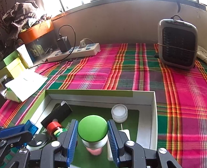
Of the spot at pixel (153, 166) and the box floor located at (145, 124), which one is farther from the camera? the box floor located at (145, 124)
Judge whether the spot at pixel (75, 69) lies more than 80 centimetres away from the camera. no
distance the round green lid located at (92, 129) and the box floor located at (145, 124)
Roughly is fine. about 10 centimetres
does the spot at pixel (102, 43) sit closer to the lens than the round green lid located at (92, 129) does no
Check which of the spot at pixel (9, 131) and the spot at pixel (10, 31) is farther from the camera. the spot at pixel (10, 31)
